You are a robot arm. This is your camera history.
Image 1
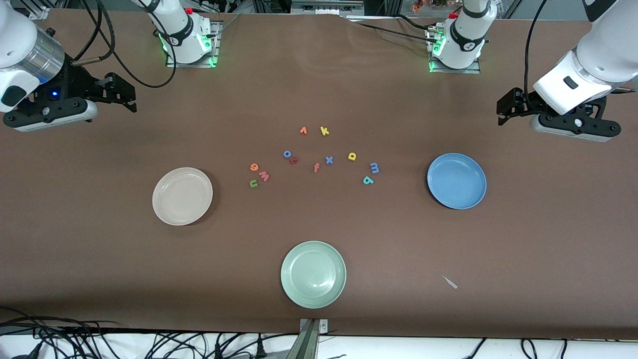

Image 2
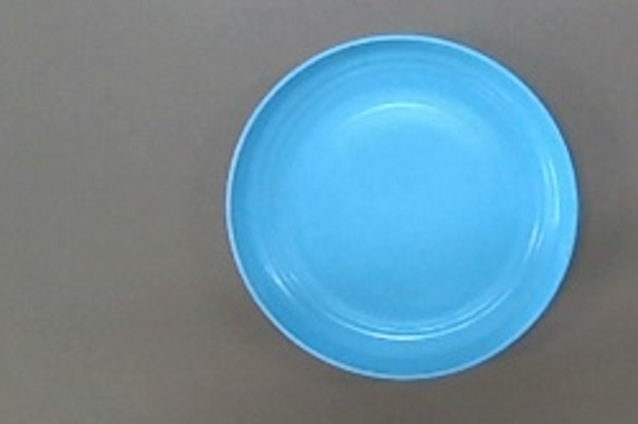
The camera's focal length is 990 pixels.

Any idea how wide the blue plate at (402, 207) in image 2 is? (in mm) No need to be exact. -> 200
